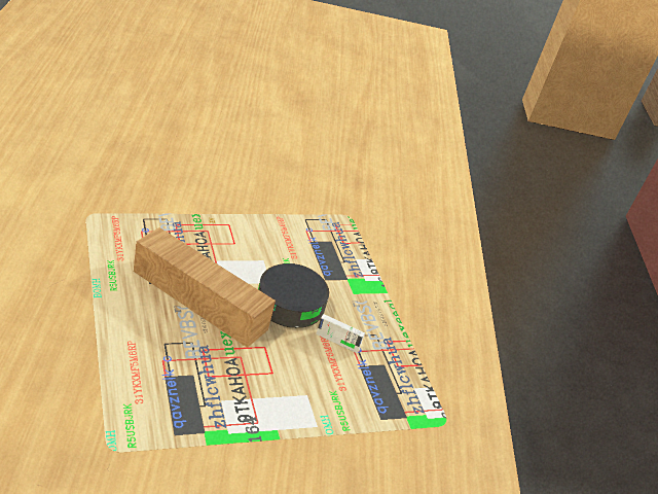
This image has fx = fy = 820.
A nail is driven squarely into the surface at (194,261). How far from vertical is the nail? 0°.
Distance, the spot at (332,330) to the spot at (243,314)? 0.11 m.
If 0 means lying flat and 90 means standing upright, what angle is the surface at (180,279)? 90°.
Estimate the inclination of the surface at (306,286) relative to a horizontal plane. 0°.
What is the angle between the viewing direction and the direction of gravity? 53°.
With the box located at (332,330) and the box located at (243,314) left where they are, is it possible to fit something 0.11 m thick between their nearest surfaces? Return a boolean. False
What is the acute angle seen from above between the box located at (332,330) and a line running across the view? 22°.
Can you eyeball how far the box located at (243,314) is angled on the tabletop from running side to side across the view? 33°.
